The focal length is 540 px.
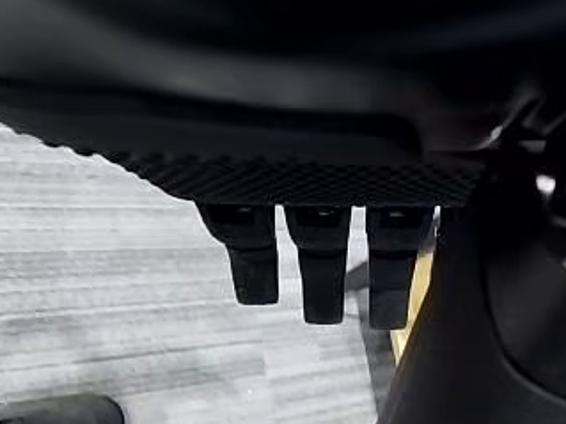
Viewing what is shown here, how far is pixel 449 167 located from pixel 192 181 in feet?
0.13

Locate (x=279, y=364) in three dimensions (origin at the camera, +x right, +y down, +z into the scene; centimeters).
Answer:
(-0.5, 17.4, 60.7)

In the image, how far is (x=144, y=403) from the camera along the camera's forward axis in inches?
21.69

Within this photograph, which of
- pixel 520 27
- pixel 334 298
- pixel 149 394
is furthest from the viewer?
pixel 149 394

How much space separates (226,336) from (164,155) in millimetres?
542

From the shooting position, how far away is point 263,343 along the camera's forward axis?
0.61 m

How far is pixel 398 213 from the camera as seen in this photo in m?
0.12

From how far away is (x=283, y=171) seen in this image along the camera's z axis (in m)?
0.08

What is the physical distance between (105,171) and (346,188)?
0.55 m

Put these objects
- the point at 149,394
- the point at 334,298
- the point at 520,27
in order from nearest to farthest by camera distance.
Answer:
the point at 520,27
the point at 334,298
the point at 149,394

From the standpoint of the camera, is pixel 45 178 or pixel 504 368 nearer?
pixel 504 368

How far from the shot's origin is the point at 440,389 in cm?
5.6

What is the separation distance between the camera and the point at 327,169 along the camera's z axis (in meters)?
0.08

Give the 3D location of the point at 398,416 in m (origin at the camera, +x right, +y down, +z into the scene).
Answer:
(0.014, 0.025, 0.063)

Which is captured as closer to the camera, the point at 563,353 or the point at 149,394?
the point at 563,353

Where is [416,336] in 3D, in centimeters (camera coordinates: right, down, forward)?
(1.6, 1.5, 6.2)

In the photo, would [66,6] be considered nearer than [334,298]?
Yes

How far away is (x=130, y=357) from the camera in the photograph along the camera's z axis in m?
0.56

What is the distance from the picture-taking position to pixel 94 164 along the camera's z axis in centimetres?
59.7

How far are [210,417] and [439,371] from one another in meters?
0.56

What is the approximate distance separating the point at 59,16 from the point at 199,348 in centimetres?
55.9

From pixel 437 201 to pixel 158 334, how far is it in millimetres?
529

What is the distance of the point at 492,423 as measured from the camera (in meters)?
0.05
